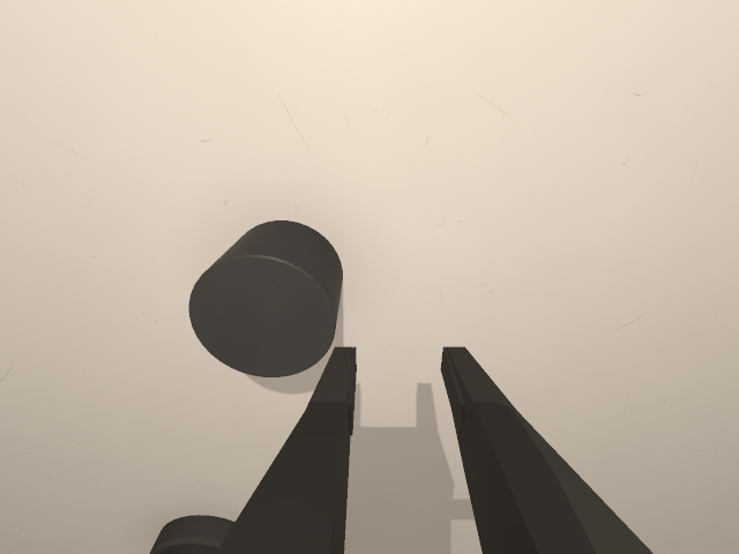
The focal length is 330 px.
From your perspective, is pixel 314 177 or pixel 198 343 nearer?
pixel 314 177

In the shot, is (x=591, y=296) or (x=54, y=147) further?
(x=591, y=296)

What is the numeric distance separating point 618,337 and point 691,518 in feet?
0.78

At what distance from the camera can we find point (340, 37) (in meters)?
0.14

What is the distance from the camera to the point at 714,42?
5.60 inches

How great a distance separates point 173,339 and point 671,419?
1.152 feet

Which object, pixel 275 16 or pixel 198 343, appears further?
pixel 198 343

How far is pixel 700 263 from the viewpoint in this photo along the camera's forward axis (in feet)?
0.62

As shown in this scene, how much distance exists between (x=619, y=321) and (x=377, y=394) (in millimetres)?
160

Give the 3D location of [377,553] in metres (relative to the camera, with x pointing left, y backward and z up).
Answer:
(-0.007, -0.317, -0.265)

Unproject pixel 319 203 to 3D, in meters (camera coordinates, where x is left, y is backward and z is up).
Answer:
(0.026, -0.171, 0.038)

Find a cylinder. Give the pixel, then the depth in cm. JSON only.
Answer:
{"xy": [270, 300], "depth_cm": 13.8}

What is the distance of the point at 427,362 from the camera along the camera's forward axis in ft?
0.71

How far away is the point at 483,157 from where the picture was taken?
162 mm

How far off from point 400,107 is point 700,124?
5.60 inches

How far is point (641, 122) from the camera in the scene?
15.6 cm

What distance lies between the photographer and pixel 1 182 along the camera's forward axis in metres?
0.17

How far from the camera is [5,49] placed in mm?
141
